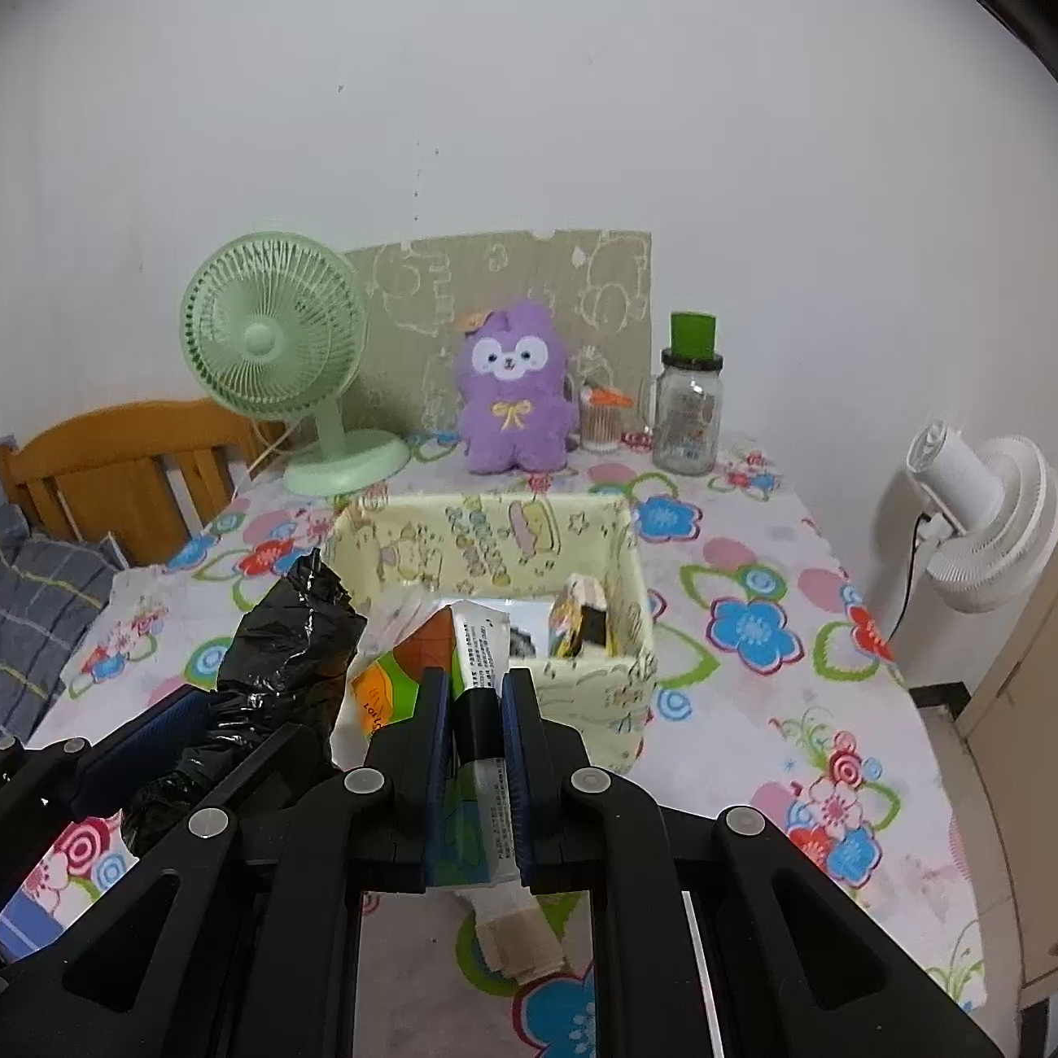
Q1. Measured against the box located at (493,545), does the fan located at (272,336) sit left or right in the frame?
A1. left

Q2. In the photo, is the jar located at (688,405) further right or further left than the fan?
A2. right

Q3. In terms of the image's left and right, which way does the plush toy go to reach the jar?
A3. right

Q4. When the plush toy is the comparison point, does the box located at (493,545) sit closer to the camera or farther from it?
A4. closer

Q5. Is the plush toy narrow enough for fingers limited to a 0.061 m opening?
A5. nope

